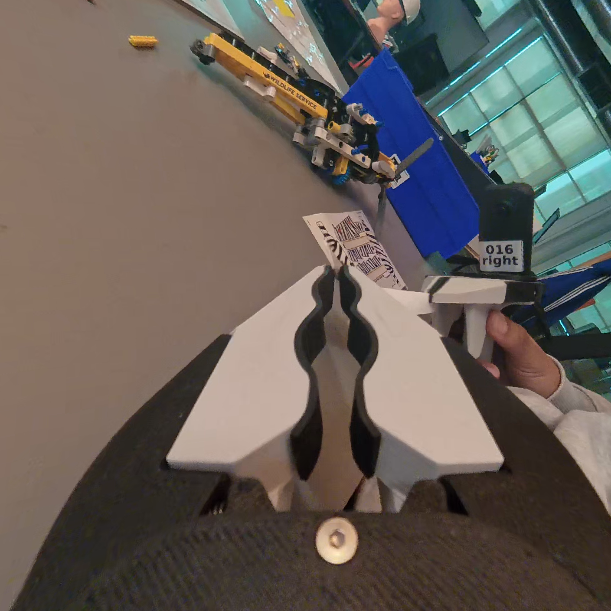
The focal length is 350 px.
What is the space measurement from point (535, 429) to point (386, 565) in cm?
4.2

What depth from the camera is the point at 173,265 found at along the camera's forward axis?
16.0 centimetres

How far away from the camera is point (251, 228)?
0.711ft

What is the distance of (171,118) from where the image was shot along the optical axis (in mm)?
207

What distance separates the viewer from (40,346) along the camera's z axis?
110 mm

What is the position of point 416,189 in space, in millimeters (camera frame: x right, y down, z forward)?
(167, -172, 494)

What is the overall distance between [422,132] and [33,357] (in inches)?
19.67

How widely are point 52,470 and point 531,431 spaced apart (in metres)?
0.117

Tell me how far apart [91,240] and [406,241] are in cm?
43.0

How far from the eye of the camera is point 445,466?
6.2 centimetres

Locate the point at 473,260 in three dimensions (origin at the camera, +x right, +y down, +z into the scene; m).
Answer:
(0.379, -0.103, 0.736)

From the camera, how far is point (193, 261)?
0.169 metres

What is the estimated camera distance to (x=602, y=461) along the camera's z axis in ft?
0.656

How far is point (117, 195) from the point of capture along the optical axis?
155 mm

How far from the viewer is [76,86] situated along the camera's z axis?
16.6 centimetres

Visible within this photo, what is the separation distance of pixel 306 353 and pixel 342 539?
48mm

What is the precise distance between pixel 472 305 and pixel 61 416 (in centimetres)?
21.8

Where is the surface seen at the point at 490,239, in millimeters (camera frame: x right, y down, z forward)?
(177, -63, 311)
